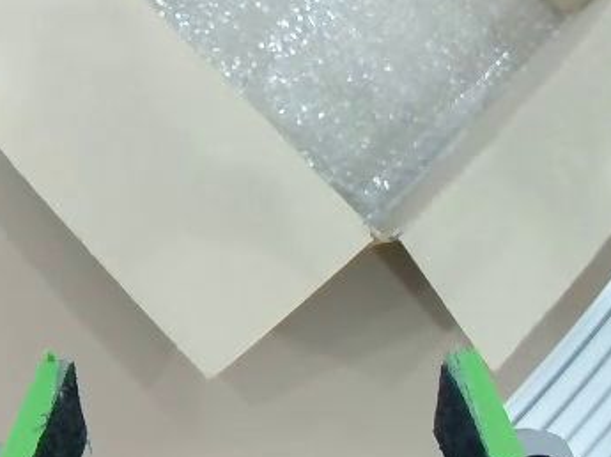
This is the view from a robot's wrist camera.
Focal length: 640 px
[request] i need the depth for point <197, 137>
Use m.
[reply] Approx. 0.332m
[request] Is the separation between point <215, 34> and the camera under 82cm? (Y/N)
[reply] Y
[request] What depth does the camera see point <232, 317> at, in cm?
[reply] Approx. 35.0cm
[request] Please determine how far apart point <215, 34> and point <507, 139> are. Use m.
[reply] Approx. 0.204m
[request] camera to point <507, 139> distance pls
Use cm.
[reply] Approx. 33.5cm
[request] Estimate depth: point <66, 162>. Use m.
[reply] Approx. 0.350m
